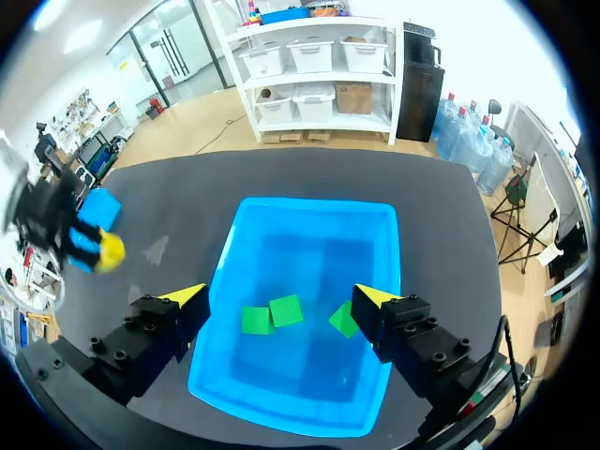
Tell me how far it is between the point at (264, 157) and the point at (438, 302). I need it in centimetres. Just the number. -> 37.6
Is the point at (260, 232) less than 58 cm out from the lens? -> Yes.
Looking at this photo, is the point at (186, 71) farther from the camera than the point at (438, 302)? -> Yes.
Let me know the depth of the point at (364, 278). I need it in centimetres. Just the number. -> 21.6
